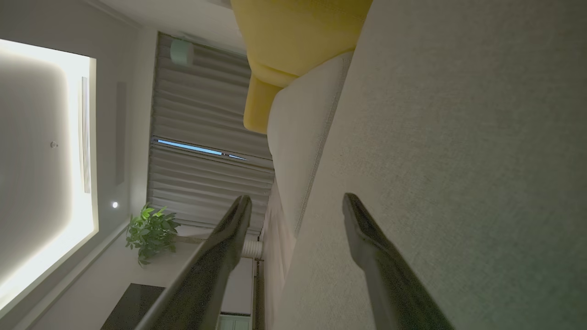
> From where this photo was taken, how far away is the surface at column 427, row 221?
It's 16 centimeters away.
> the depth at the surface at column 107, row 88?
The depth is 271 centimeters.
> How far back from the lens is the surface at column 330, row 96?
The depth is 57 centimeters.
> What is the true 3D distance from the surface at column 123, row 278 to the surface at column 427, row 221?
Best guess: 361 centimeters.
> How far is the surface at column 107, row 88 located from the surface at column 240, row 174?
Roughly 208 centimeters in a straight line.
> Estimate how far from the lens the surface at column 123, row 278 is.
Estimated at 276 centimeters.
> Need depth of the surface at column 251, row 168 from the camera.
386 centimeters, roughly.
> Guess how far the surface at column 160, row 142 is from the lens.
About 355 centimeters from the camera.
